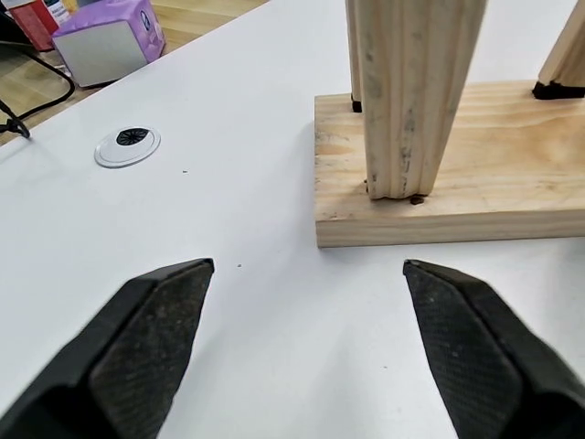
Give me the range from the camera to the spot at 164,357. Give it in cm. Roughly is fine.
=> 7cm.
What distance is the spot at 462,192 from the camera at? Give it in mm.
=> 157mm.
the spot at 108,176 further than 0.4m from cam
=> No.
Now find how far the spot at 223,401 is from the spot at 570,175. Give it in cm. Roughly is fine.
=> 22cm.
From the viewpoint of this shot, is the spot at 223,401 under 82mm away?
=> No.
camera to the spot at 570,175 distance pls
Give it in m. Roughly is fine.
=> 0.16m.
